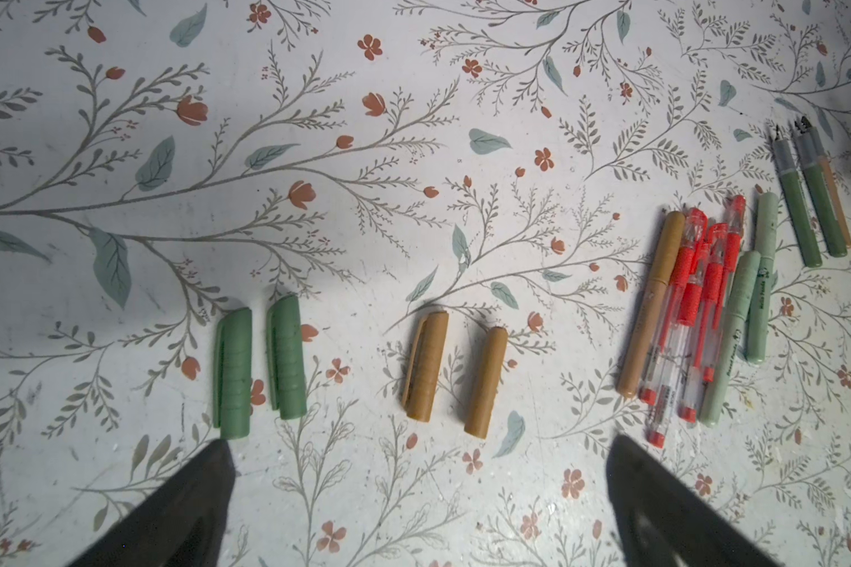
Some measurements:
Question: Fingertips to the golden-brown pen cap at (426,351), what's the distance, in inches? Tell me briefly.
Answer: My estimate: 4.6 inches.

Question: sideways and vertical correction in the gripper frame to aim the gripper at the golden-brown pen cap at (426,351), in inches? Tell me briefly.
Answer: The gripper should go 0.2 inches right and 2.3 inches down.

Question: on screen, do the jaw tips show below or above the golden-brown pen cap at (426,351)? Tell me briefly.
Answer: The jaw tips appear below the golden-brown pen cap at (426,351) in the picture.

